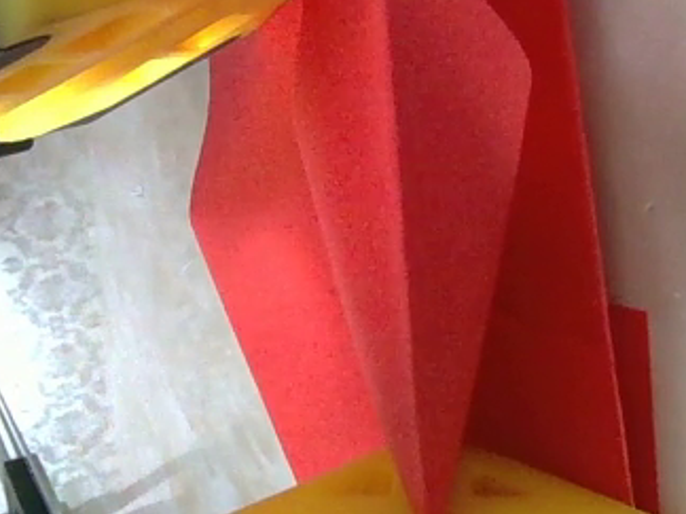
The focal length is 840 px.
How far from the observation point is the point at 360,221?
8.8 centimetres

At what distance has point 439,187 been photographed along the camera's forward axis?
79mm

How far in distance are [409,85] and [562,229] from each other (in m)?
0.020

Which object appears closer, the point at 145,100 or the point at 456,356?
the point at 456,356

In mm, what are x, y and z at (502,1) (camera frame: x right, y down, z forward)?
(15, -25, 77)

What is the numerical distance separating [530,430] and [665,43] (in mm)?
40

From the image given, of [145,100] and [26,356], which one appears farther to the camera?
[26,356]

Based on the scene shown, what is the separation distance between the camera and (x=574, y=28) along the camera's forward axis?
0.074 m

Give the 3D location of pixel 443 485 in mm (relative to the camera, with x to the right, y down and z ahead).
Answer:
(9, 21, 77)

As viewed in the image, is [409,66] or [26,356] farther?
[26,356]

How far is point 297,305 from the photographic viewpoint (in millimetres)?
129

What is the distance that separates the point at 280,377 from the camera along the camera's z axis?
5.43 inches

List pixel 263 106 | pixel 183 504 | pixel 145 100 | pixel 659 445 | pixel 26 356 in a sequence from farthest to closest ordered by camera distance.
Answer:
1. pixel 26 356
2. pixel 183 504
3. pixel 145 100
4. pixel 263 106
5. pixel 659 445

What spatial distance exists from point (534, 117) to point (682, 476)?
35 millimetres

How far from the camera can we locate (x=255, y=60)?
0.129m

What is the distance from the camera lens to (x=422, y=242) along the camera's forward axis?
80 millimetres

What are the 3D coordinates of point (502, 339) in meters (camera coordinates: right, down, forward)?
(0.016, 0.008, 0.085)

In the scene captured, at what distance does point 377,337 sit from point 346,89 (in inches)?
1.09

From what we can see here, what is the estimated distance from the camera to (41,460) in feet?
1.417

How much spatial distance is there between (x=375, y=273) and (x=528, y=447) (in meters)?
0.023

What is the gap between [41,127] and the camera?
126 millimetres

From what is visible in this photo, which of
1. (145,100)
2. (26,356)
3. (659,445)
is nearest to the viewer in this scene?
(659,445)
